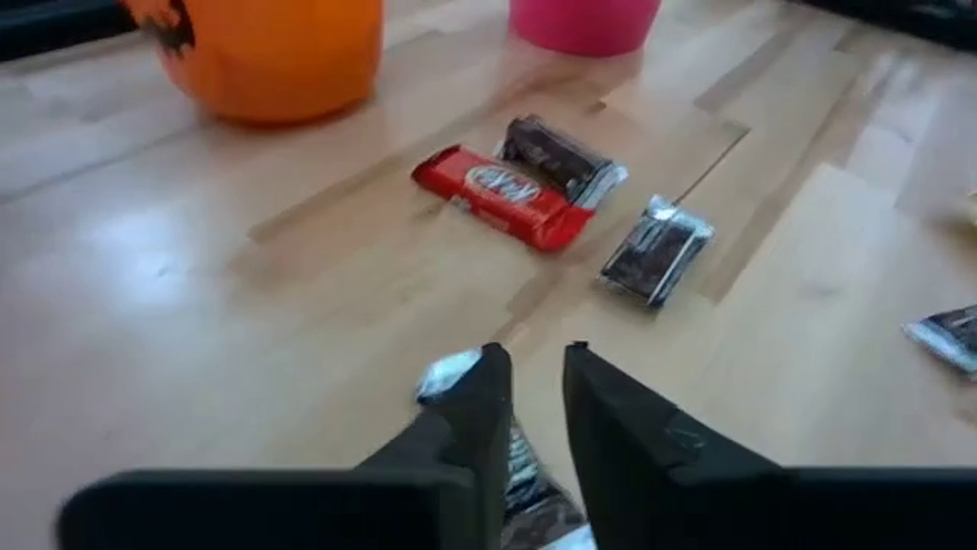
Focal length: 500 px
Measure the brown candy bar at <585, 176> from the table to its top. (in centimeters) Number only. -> 1.8
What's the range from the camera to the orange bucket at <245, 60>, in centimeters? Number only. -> 22.9
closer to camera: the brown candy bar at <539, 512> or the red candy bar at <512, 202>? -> brown candy bar
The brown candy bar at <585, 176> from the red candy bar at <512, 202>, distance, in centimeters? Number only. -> 4.0
